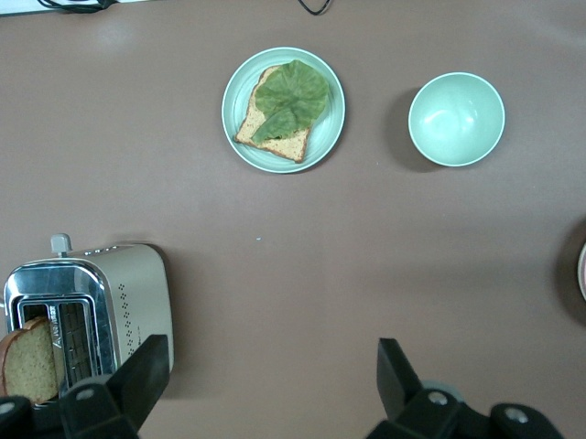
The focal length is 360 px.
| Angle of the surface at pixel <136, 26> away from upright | 90° |
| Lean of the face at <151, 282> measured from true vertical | 0° |
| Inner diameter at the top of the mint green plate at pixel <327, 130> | 188 millimetres |
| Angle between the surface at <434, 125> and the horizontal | 5° |
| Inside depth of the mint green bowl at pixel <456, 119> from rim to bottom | 33 millimetres |
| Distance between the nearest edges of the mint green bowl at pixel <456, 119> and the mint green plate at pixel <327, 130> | 97 millimetres |
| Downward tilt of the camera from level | 82° |
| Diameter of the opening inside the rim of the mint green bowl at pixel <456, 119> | 123 millimetres |
